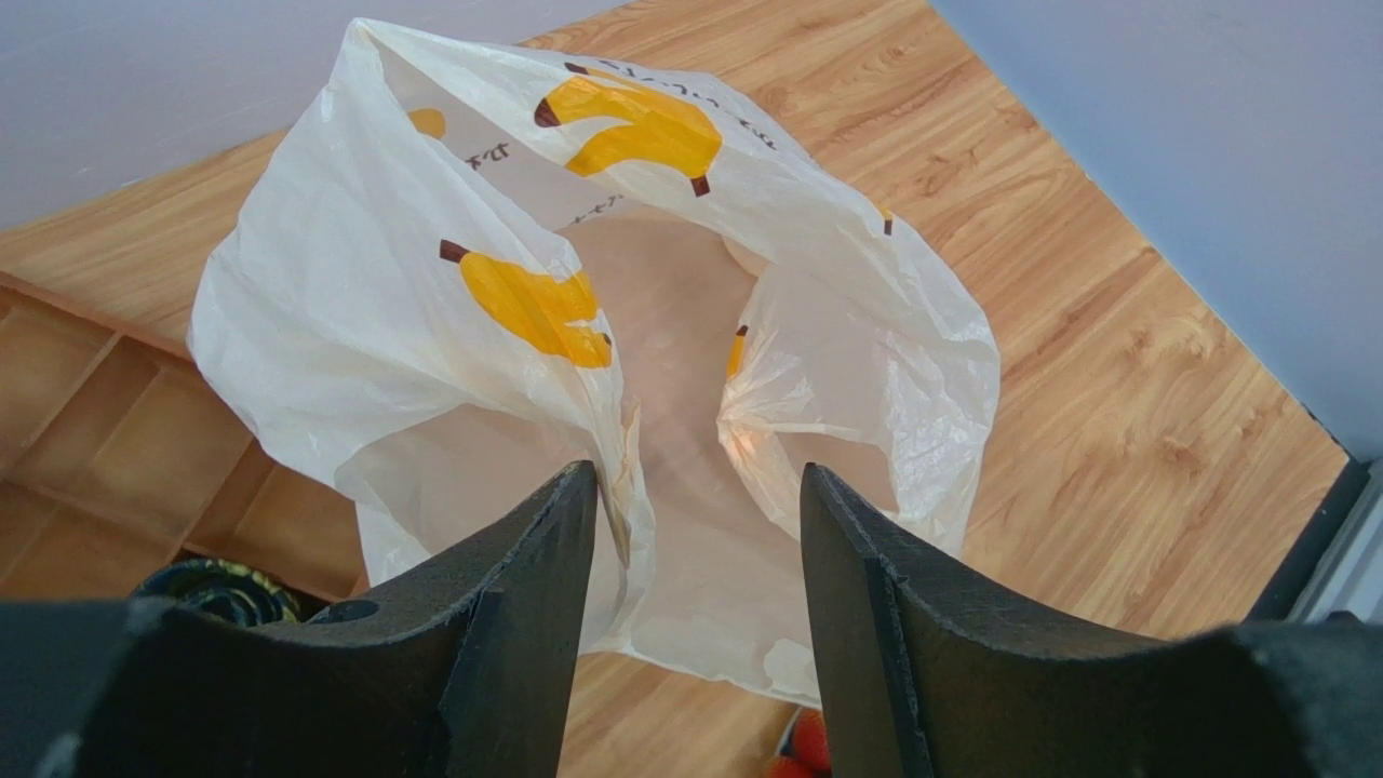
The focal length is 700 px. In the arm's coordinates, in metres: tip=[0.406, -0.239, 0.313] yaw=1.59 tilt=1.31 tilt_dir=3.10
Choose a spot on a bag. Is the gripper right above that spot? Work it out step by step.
Bag: at (425, 336)
Spot straight below the gripper: (584, 629)
Offset right in the picture ≈ -0.061 m
Offset up in the picture ≈ 0.034 m
Picture right, in the arm's axes = (cos(yaw), sin(yaw)) = (cos(1.59), sin(1.59)) = (-0.019, 1.000)
Picture up, in the arm's axes = (-sin(yaw), cos(yaw)) = (-1.000, -0.019)
Move = offset right × picture right + offset up × picture up = -0.061 × (-0.019, 1.000) + 0.034 × (-1.000, -0.019) = (-0.033, -0.062) m
New position = tip + move = (0.406, -0.239) + (-0.033, -0.062) = (0.373, -0.301) m
Distance to move = √((-0.033)² + (-0.062)²) = 0.070 m
Lined up (within 0.02 m)? 0.070 ≥ 0.02, so no
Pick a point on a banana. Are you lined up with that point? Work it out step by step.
Banana: at (535, 304)
Spot straight below the gripper: (584, 629)
Offset right in the picture ≈ -0.037 m
Offset up in the picture ≈ 0.038 m
Picture right, in the arm's axes = (cos(yaw), sin(yaw)) = (cos(1.59), sin(1.59)) = (-0.019, 1.000)
Picture up, in the arm's axes = (-sin(yaw), cos(yaw)) = (-1.000, -0.019)
Move = offset right × picture right + offset up × picture up = -0.037 × (-0.019, 1.000) + 0.038 × (-1.000, -0.019) = (-0.037, -0.038) m
New position = tip + move = (0.406, -0.239) + (-0.037, -0.038) = (0.369, -0.277) m
Distance to move = √((-0.037)² + (-0.038)²) = 0.053 m
Lined up (within 0.02 m)? 0.053 ≥ 0.02, so no
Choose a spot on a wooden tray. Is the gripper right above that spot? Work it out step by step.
Wooden tray: at (142, 479)
Spot straight below the gripper: (584, 629)
Offset right in the picture ≈ -0.246 m
Offset up in the picture ≈ 0.068 m
Picture right, in the arm's axes = (cos(yaw), sin(yaw)) = (cos(1.59), sin(1.59)) = (-0.019, 1.000)
Picture up, in the arm's axes = (-sin(yaw), cos(yaw)) = (-1.000, -0.019)
Move = offset right × picture right + offset up × picture up = -0.246 × (-0.019, 1.000) + 0.068 × (-1.000, -0.019) = (-0.063, -0.247) m
New position = tip + move = (0.406, -0.239) + (-0.063, -0.247) = (0.343, -0.486) m
Distance to move = √((-0.063)² + (-0.247)²) = 0.255 m
Lined up (within 0.02 m)? 0.255 ≥ 0.02, so no
